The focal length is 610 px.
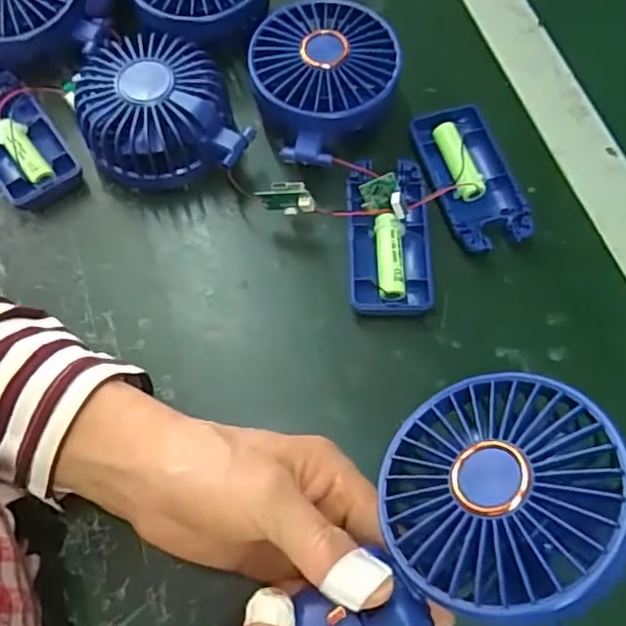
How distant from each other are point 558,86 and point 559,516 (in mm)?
308

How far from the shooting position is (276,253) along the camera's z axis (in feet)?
1.190

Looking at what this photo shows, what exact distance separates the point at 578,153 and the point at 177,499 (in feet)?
1.038

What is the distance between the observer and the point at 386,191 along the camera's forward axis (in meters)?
0.344

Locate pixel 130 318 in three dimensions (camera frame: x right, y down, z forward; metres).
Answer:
(-0.102, 0.003, 0.342)

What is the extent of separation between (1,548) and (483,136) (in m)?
0.331

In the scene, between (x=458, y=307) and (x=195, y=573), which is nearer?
(x=195, y=573)

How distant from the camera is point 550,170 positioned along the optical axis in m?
0.381

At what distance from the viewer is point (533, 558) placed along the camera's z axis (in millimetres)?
195

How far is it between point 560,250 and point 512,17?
0.580 ft

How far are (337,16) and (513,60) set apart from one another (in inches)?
4.84

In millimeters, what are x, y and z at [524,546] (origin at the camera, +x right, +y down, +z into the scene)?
(69, 76, 198)

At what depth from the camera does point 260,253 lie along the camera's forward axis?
361 millimetres

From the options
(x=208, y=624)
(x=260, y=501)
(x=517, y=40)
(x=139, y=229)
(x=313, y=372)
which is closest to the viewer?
(x=260, y=501)

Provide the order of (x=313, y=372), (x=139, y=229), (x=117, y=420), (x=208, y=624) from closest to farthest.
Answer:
(x=117, y=420), (x=208, y=624), (x=313, y=372), (x=139, y=229)

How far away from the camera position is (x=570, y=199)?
37.3 cm

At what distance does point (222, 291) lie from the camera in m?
0.350

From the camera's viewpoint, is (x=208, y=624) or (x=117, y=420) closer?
(x=117, y=420)

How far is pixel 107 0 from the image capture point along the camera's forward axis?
1.259ft

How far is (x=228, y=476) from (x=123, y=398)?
6.2 centimetres

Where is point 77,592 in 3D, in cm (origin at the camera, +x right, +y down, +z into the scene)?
(-11.2, 13.3, 28.7)

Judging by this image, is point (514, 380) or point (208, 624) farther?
point (208, 624)

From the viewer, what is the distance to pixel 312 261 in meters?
0.362
